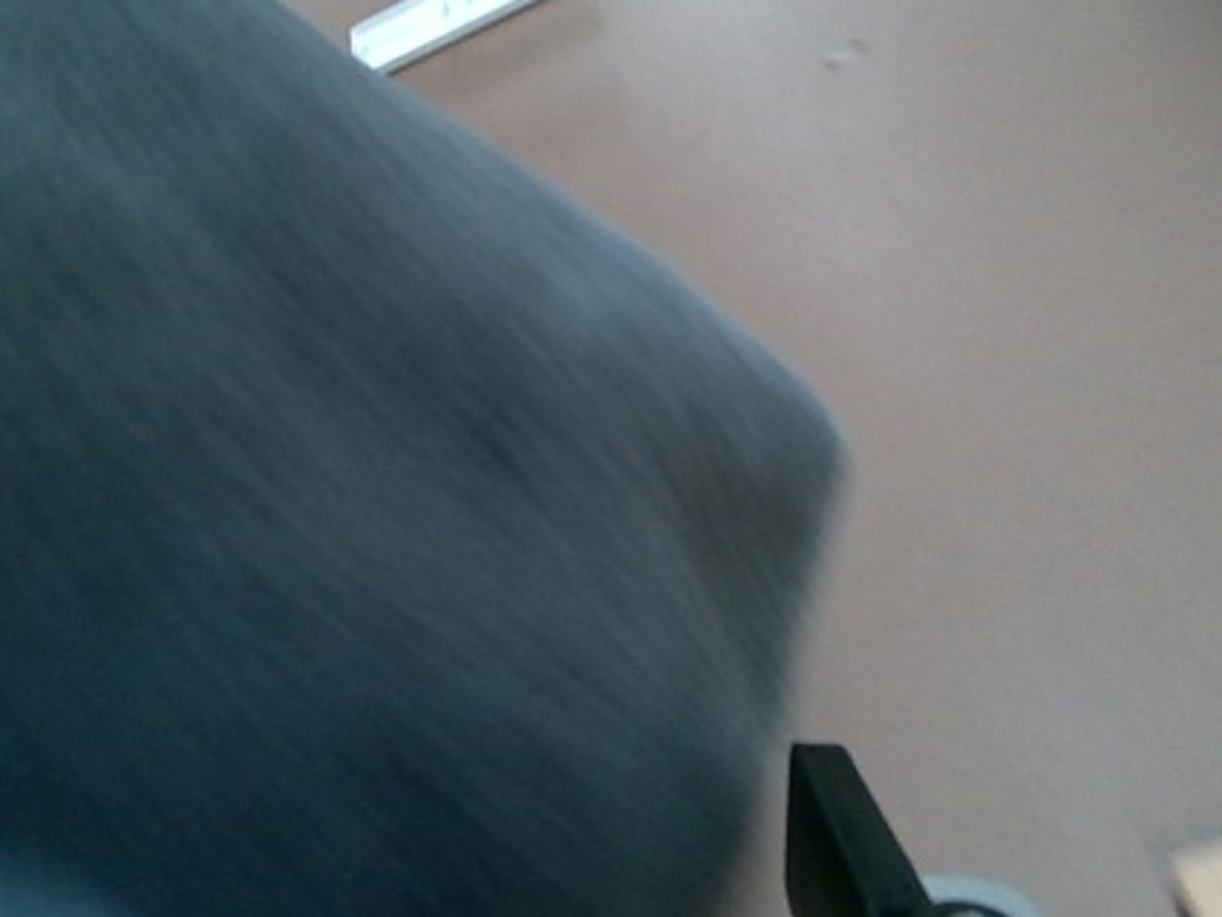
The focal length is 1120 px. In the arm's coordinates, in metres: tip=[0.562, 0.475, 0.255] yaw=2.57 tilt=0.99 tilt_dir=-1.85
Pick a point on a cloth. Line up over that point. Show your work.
Cloth: at (136, 413)
Spot straight below the gripper: (469, 765)
Offset right in the image ~ 0.004 m
Offset up in the image ~ 0.000 m
Image right, in the arm's axes = (cos(yaw), sin(yaw)) = (cos(2.57), sin(2.57)) = (-0.841, 0.541)
Image up, in the arm's axes = (-sin(yaw), cos(yaw)) = (-0.541, -0.841)
Move = offset right * image right + offset up * image up = 0.004 * (-0.841, 0.541) + 0.000 * (-0.541, -0.841) = (-0.003, 0.002) m
Goal = tip + move = (0.562, 0.475) + (-0.003, 0.002) = (0.559, 0.477) m
Length of the move = sqrt((-0.003)**2 + 0.002**2) = 0.004 m
Lined up to begin with (within 0.02 m)? 0.004 < 0.02, so yes
